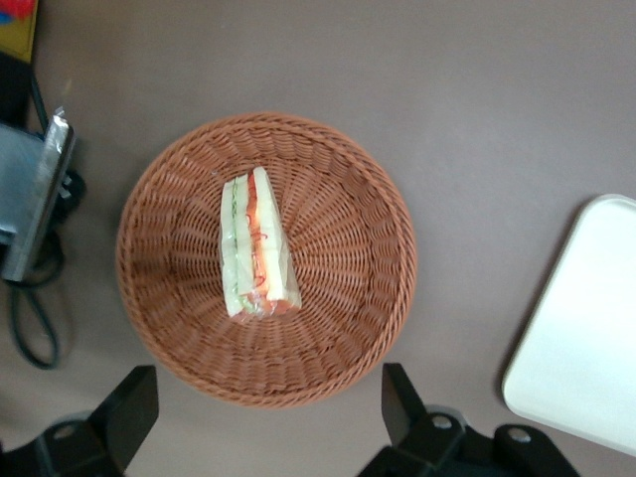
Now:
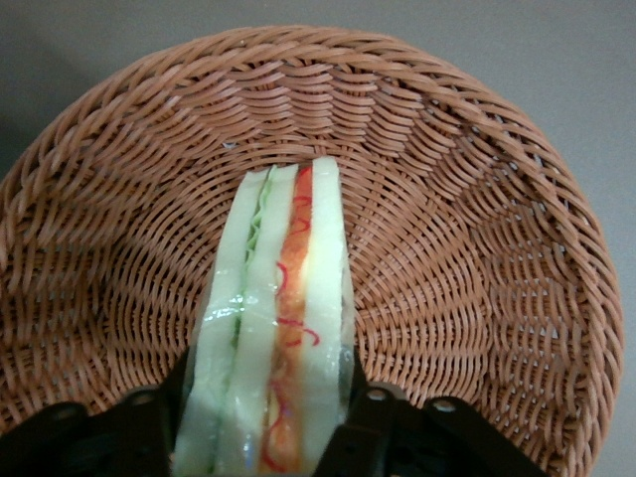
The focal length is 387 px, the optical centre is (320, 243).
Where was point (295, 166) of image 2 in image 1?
[246, 174]
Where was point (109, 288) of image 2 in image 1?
[174, 255]
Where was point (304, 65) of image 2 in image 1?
[235, 132]
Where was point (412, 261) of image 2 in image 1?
[315, 207]
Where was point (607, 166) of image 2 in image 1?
[407, 135]
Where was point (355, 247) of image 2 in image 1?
[286, 207]
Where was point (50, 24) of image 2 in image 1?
[118, 135]
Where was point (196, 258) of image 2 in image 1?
[210, 230]
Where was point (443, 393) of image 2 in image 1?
[350, 270]
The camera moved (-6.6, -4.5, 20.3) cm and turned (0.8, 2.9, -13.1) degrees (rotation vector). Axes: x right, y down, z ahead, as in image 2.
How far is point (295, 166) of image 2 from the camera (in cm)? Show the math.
Match in image 1: (246, 174)
Lens distortion: small
Without the rotation = (246, 174) rotated by (-0.8, -2.9, 13.1) degrees = (243, 162)
Parallax in x = 243 - 295 = -52 px
Pixels from centre = 243 - 320 = -77 px
Depth = (focal length * move right - pixels from centre * move ahead) / parallax = (387 * (-6.6) - (-77) * 20.3) / (-52) = (-2554.2 - (-1563.1)) / (-52) = -991.1 / (-52) = 19.1 cm
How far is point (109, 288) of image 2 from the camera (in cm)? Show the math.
Match in image 1: (174, 255)
Lens distortion: small
Without the rotation = (174, 255) rotated by (-0.8, -2.9, 13.1) degrees = (152, 224)
Parallax in y = 224 - 288 = -64 px
Pixels from centre = 224 - 243 = -19 px
Depth = (focal length * move down - pixels from centre * move ahead) / parallax = (387 * (-4.5) - (-19) * 20.3) / (-64) = (-1741.5 - (-385.7)) / (-64) = -1355.8 / (-64) = 21.2 cm
